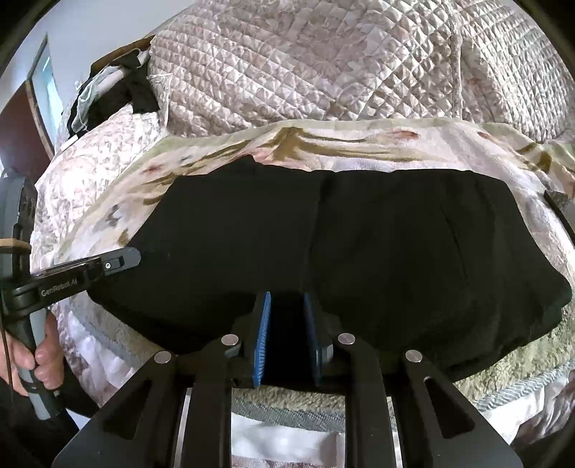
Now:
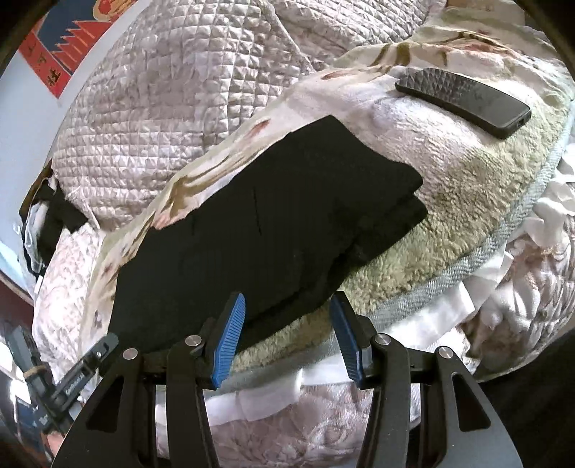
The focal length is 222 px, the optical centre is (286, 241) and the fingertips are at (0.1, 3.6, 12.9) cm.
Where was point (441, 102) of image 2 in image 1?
[572, 234]
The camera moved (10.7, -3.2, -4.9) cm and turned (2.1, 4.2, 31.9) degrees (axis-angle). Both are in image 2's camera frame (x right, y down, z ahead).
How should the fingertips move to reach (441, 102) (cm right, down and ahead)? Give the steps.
In image 1: (572, 234)
Lens distortion: too large to triangulate
Estimated depth ≈ 13.9 cm
Right of the camera ≈ 14.7 cm
Down from the camera ≈ -13.2 cm
Offset = (right, down, depth) − fingertips = (14.7, -13.2, 13.9) − (0.1, 3.6, 12.9) = (14.6, -16.8, 1.0) cm
Between the fingers? no
